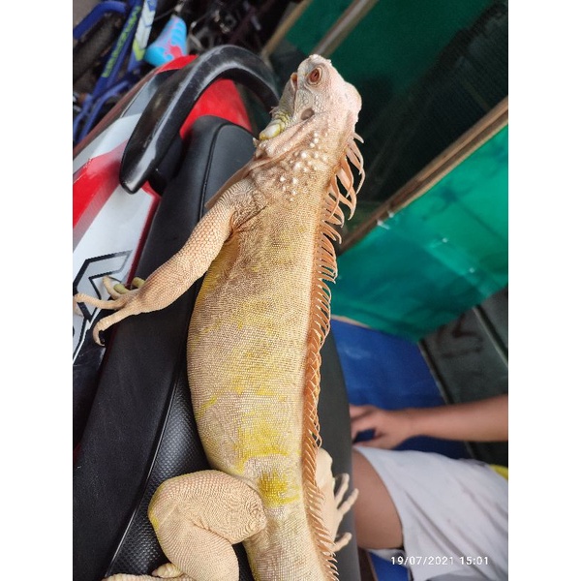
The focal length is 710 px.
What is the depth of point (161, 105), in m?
1.38
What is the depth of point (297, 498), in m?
1.20
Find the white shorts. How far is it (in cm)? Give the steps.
Position in the image: (445, 514)
Edges: (364, 446), (504, 578)
Size in pixels = √((504 - 364)² + (578 - 446)²) = 192 px
Actual size ≈ 42.0 cm
Depth = focal length × actual size / size in pixels = 710 × 42.0 / 192 = 155.3 cm
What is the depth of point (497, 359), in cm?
214.3
